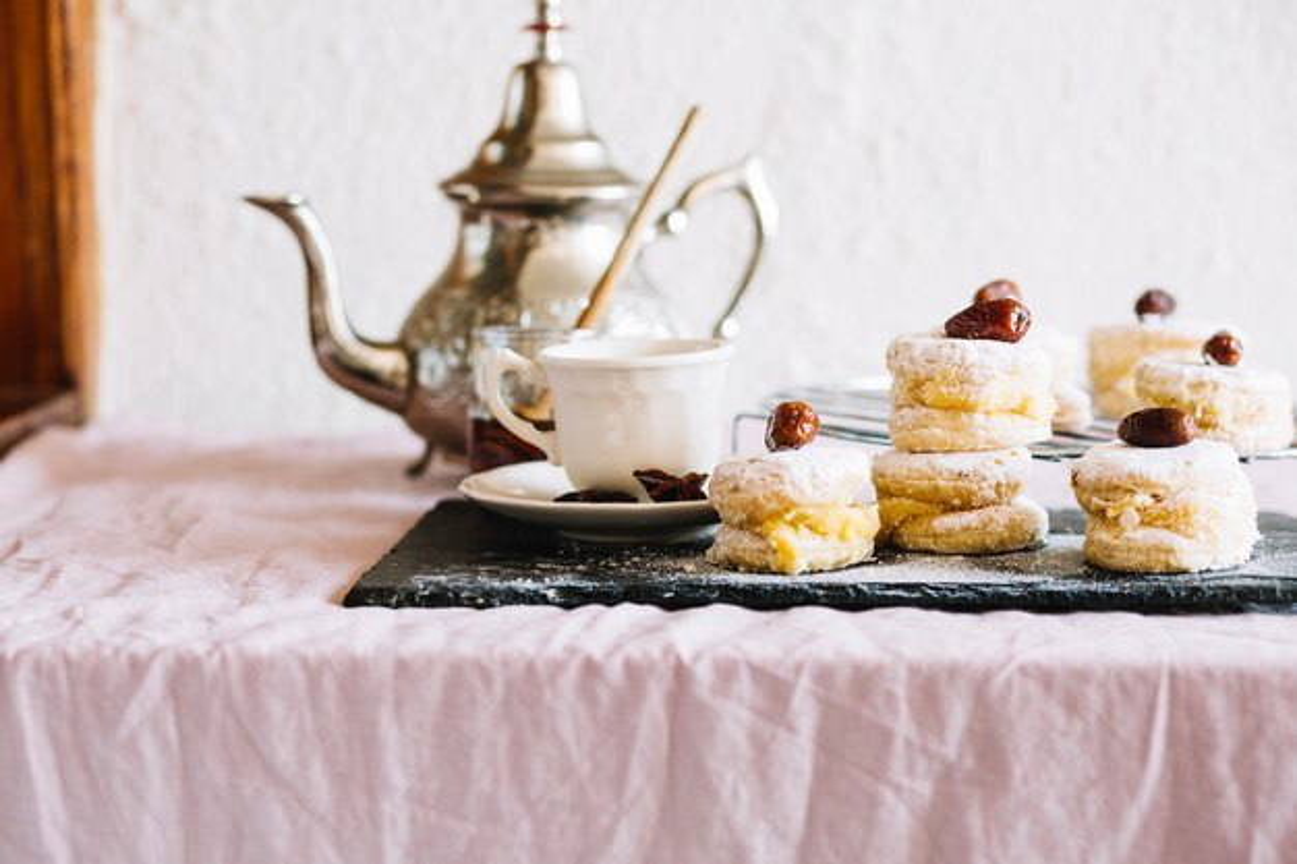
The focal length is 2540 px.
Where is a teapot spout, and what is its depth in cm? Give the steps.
Position in the image: (332, 322)
Opposite edges: (276, 197), (398, 413)
Size in pixels = √((398 - 276)² + (413 - 197)²) = 248 px
Actual size ≈ 13.8 cm
Distance = focal length · actual size / size in pixels = 2540 · 13.8 / 248 = 141.3 cm
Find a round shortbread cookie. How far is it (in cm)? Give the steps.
Position in the image: (1165, 506)
Opposite edges: (1076, 496), (1254, 514)
Size in pixels = √((1254 - 1076)² + (514 - 496)²) = 179 px
Actual size ≈ 7.6 cm
Distance = focal length · actual size / size in pixels = 2540 · 7.6 / 179 = 107.8 cm
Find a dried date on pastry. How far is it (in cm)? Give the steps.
Position in the image: (991, 322)
Opposite edges: (945, 326), (1030, 318)
Size in pixels = √((1030 - 945)² + (326 - 318)²) = 85 px
Actual size ≈ 3.8 cm
Distance = focal length · actual size / size in pixels = 2540 · 3.8 / 85 = 113.6 cm
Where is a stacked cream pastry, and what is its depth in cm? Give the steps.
Position in the image: (964, 434)
Opposite edges: (945, 552), (987, 301)
Size in pixels = √((987 - 945)² + (552 - 301)²) = 254 px
Actual size ≈ 11.2 cm
Distance = focal length · actual size / size in pixels = 2540 · 11.2 / 254 = 112.0 cm
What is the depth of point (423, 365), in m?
1.397
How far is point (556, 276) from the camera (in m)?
1.381
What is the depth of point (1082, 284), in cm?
189.0
